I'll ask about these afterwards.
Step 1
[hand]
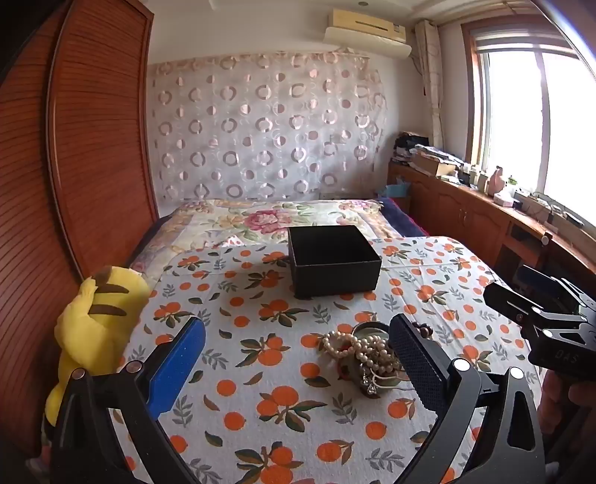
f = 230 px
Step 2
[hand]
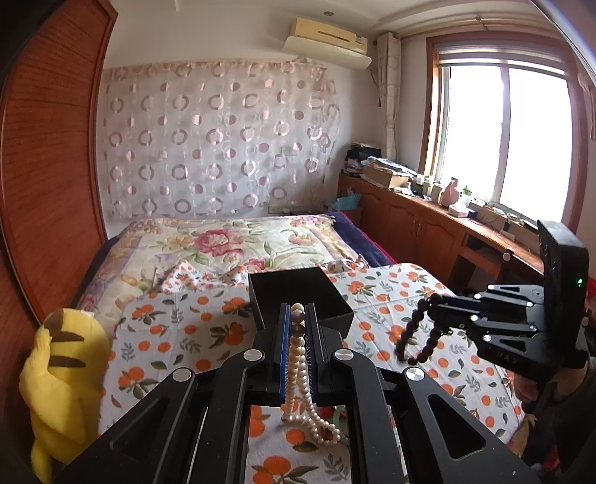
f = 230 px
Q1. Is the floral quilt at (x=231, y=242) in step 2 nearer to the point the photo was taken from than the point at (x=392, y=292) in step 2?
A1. No

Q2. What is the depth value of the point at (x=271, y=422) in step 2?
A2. Around 20.5 cm

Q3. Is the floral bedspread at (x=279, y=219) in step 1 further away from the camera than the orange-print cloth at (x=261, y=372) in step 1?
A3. Yes

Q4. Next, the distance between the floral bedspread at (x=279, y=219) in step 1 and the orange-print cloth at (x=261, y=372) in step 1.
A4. Around 108.9 cm

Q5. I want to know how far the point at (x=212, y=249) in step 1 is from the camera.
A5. Around 45.3 cm

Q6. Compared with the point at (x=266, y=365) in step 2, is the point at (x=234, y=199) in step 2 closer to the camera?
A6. No

